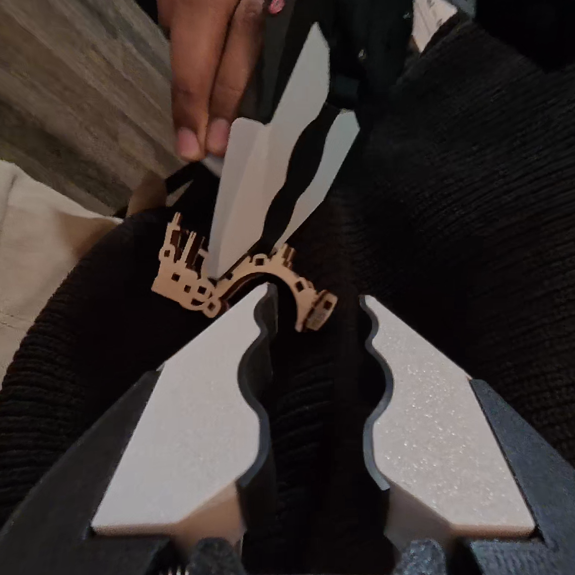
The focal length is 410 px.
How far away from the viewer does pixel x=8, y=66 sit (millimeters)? approx. 1246 millimeters
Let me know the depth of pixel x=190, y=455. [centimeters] approx. 7.3 centimeters
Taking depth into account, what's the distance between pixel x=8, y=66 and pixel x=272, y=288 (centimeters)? approx. 145.1 centimeters
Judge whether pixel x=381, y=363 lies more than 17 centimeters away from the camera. no
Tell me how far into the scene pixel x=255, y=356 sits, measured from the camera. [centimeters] approx. 10.1 centimeters
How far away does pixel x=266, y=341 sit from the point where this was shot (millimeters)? approx. 106 millimeters
